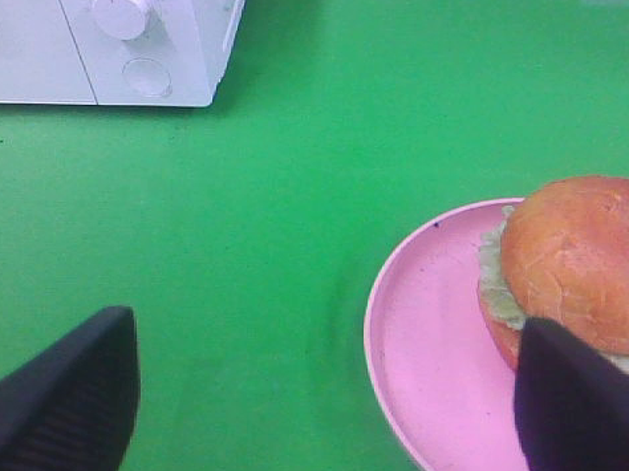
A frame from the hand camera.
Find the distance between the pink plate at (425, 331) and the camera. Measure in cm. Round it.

40cm, roughly.

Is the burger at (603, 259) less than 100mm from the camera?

no

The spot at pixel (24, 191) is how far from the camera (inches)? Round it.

The camera is 19in from the spot at pixel (24, 191).

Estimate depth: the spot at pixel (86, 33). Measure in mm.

The camera is 472mm from the spot at pixel (86, 33).

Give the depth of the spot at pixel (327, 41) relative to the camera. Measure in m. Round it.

0.60m, roughly.

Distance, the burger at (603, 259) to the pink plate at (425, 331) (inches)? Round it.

Around 5in.

